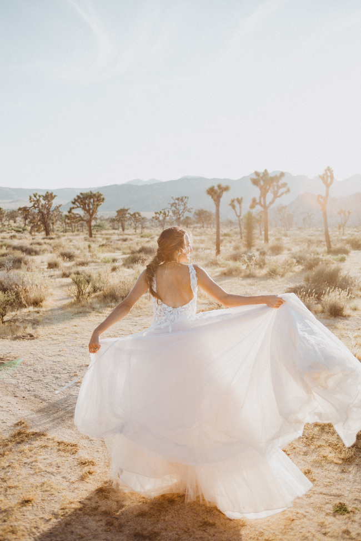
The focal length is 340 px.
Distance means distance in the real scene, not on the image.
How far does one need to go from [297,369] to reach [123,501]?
1.81 metres

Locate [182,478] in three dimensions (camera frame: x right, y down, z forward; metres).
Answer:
(0.01, 1.59, 2.60)

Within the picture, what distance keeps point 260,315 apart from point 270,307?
10 cm

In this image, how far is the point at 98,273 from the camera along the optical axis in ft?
38.3

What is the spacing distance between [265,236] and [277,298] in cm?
2628

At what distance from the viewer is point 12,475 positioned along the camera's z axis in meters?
3.07

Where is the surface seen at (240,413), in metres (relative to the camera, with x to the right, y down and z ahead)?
(0.43, 1.01, 2.40)

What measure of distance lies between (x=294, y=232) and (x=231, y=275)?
50.6 m

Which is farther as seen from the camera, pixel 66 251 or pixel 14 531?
pixel 66 251

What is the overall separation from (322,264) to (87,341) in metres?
11.0

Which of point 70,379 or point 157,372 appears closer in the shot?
point 157,372

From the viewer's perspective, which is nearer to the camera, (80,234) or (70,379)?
(70,379)

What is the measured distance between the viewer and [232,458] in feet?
7.53

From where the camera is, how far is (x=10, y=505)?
2.71 metres

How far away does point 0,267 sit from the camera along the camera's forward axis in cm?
1388

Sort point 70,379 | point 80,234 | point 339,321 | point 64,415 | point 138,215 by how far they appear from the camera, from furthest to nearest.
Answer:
point 138,215, point 80,234, point 339,321, point 70,379, point 64,415

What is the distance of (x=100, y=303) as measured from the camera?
31.7 feet

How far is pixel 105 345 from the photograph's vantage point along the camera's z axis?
2.77 meters

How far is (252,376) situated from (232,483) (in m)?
0.72

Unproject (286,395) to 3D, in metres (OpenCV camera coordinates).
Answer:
(0.73, 0.87, 2.36)

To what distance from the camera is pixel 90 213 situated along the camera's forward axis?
33.2 m

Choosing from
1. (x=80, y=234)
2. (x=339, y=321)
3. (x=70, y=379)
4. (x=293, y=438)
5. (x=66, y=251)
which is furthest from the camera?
(x=80, y=234)

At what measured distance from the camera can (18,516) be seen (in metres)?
2.58
